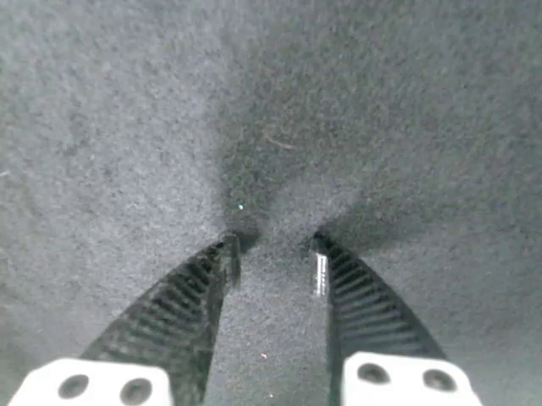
### I want the one farther from the camera, the spot at pixel x=58, y=288 or the spot at pixel x=284, y=70.
spot at pixel x=58, y=288

